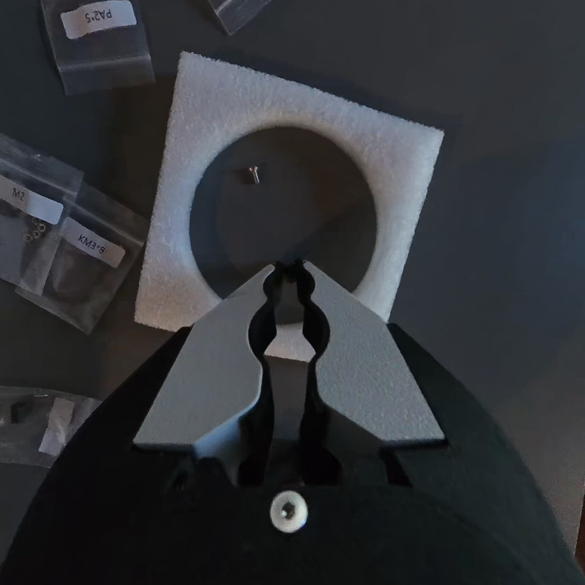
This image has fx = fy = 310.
(1) How far from the camera would you say the small silver screw at (256, 177) is in m?
Solution: Around 0.151 m
(2) please estimate depth for the white square foam block at (284, 108)
Answer in m.
Solution: Around 0.137 m
(3) Distance of point (189, 193) from the lens in m?
Solution: Around 0.140 m
(4) Camera distance of point (272, 123) in m?
Solution: Around 0.138 m
(5) How far is point (188, 277) from where the picture was taken in m?
Solution: Around 0.146 m
(6) Point (252, 58) — depth in m?
Solution: Around 0.144 m
(7) What's the depth of point (195, 26) in this frame in m?
Solution: Around 0.140 m
